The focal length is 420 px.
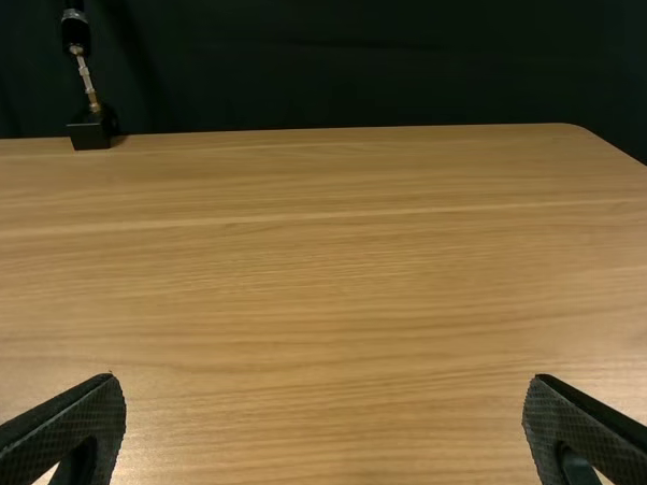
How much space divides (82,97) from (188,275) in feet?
1.483

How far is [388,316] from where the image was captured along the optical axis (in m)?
0.309

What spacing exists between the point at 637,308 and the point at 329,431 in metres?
0.259

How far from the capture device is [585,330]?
0.300 m

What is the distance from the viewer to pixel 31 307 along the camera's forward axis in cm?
31.3

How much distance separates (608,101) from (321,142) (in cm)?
48.8

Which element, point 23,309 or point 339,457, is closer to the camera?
point 339,457

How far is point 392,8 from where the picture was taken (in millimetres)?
588

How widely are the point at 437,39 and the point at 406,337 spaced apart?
19.59 inches

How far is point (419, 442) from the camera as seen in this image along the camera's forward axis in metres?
0.232

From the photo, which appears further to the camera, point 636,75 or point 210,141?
point 636,75

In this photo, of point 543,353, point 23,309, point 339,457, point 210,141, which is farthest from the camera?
point 210,141

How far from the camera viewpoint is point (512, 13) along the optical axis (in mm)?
597

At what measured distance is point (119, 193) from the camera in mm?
454

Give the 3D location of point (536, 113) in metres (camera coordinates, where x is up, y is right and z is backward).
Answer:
(0.211, 0.349, -0.680)

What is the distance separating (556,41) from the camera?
620mm

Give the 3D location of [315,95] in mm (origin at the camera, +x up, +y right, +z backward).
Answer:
(229, -13, -650)

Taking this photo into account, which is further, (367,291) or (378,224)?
(378,224)

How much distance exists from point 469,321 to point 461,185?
21.0 cm

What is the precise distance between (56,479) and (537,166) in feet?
1.819

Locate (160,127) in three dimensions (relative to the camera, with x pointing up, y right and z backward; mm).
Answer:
(185, -261, -668)

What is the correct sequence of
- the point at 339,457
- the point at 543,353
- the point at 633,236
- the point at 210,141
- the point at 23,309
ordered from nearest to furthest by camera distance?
1. the point at 339,457
2. the point at 543,353
3. the point at 23,309
4. the point at 633,236
5. the point at 210,141

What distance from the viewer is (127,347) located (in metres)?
0.283
